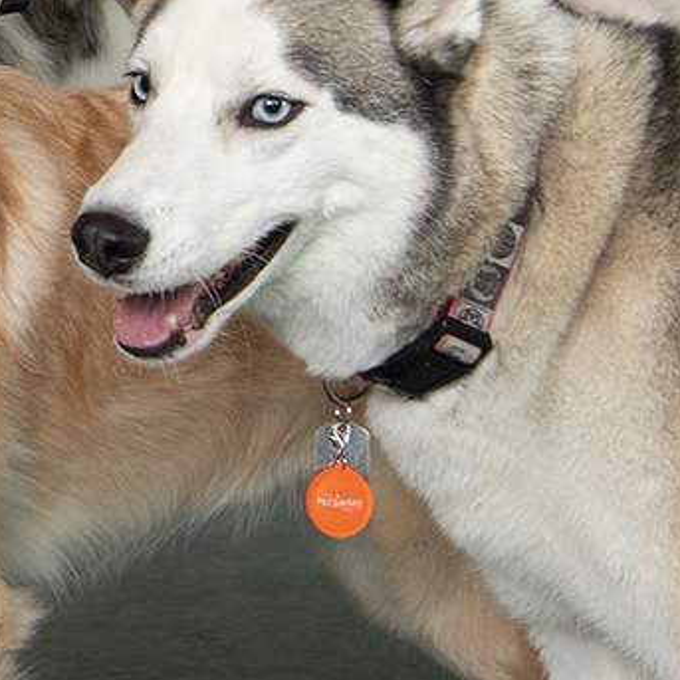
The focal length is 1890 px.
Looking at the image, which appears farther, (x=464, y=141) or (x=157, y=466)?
(x=157, y=466)

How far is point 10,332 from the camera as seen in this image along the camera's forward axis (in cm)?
213

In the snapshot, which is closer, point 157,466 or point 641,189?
point 641,189

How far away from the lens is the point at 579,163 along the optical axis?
1755mm

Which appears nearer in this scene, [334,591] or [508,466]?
[508,466]

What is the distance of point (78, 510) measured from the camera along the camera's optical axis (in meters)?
2.29

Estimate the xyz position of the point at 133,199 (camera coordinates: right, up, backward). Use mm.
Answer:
(-174, 119, -1582)

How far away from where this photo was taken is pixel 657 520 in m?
1.66

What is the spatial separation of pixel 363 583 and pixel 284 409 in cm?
26

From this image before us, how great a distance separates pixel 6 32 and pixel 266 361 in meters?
1.64

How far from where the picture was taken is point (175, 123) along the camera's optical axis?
165 centimetres

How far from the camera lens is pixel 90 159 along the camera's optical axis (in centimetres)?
227

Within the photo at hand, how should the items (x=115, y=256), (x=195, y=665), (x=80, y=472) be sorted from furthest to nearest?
(x=195, y=665)
(x=80, y=472)
(x=115, y=256)

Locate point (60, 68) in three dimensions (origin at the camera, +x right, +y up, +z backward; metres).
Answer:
(-0.56, 0.55, -3.76)

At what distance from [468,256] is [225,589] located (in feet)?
7.28

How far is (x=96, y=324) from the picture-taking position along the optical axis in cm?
225

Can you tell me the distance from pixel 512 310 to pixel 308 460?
0.69m

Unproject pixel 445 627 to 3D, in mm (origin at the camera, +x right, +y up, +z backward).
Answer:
(129, -353, -2328)

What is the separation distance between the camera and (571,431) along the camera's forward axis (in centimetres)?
170

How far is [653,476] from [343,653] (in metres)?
1.83

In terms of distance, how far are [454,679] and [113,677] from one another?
0.59 metres

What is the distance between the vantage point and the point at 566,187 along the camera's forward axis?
1748 mm

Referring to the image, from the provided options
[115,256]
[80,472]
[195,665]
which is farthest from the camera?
[195,665]
